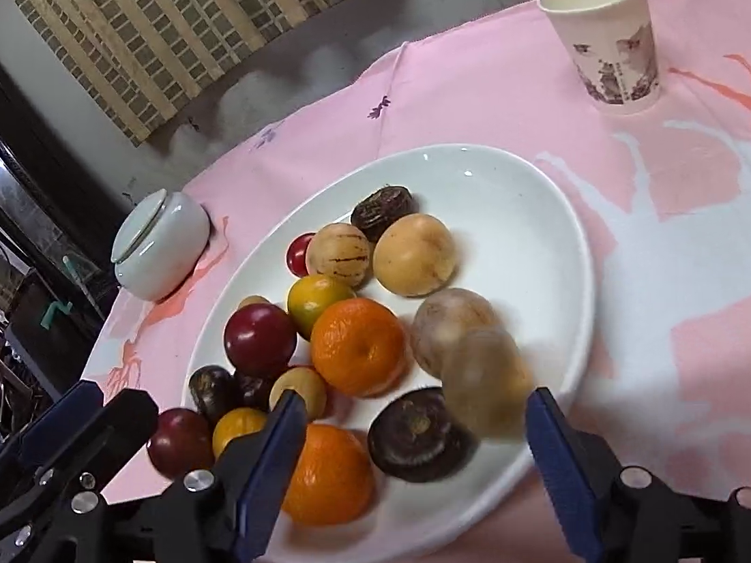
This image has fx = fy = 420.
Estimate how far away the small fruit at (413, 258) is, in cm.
21.7
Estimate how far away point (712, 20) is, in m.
0.23
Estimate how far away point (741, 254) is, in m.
0.14
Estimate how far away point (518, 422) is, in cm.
13.4
